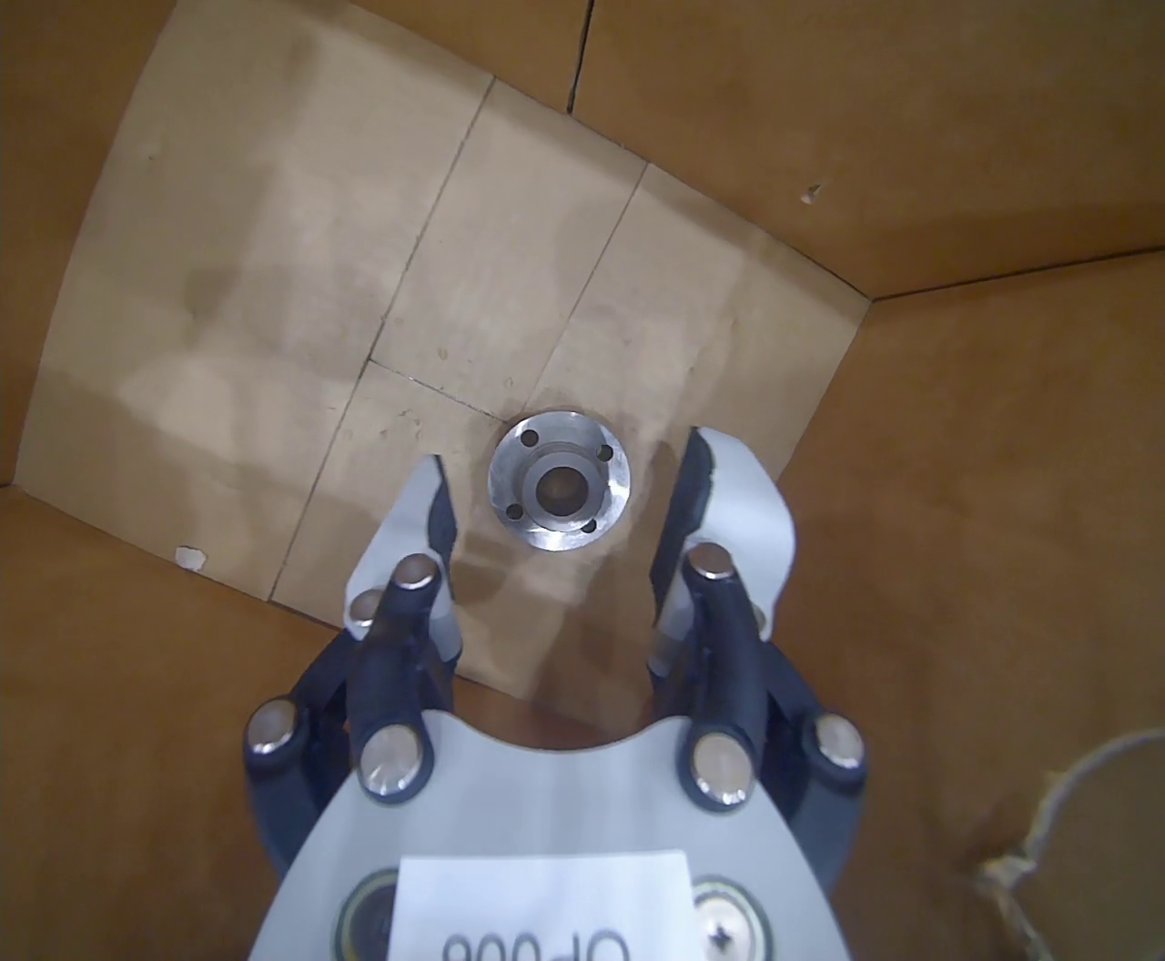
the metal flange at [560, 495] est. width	5 cm
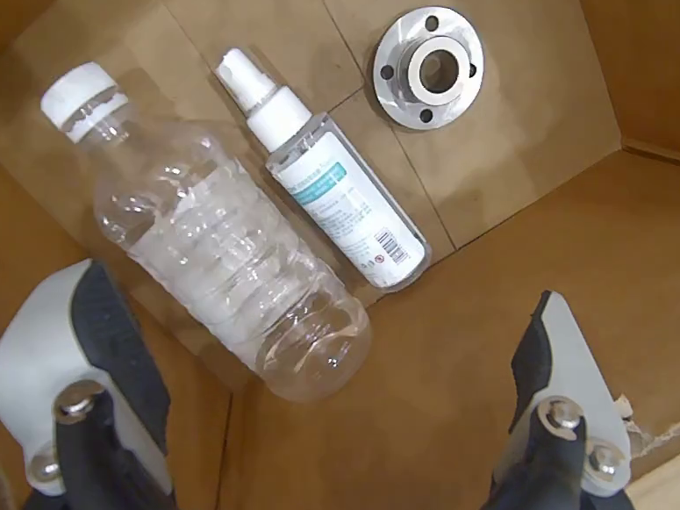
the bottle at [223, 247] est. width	7 cm
